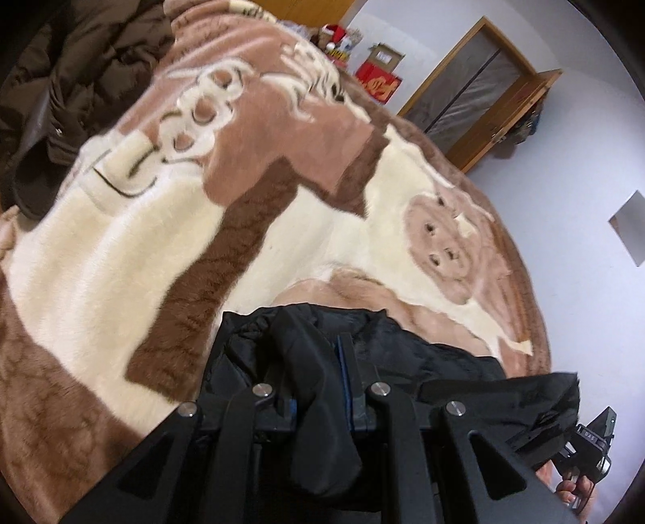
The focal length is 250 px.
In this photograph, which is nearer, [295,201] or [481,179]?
[295,201]

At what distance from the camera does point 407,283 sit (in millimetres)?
392

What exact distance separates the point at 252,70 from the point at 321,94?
177 mm

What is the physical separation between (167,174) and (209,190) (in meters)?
0.062

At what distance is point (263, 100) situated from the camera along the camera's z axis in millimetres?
322

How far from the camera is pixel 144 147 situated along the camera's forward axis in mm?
226

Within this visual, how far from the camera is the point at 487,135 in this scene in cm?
154.5

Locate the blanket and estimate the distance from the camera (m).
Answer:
[120, 250], 0.193 m

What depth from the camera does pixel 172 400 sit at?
16.3 cm

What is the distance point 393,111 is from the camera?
2.044 metres

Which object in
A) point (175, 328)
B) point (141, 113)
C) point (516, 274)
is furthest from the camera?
point (516, 274)

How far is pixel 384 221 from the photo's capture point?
443mm

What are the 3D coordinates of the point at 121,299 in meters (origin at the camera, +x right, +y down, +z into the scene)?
(-0.187, 0.022, 0.180)

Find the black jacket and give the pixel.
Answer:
[403,343]

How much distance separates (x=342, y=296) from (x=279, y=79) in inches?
15.26

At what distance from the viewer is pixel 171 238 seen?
235mm

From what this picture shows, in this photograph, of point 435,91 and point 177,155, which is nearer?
point 177,155

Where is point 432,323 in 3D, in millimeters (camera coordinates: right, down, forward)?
(186, 77, 371)

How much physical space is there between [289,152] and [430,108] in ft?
9.020
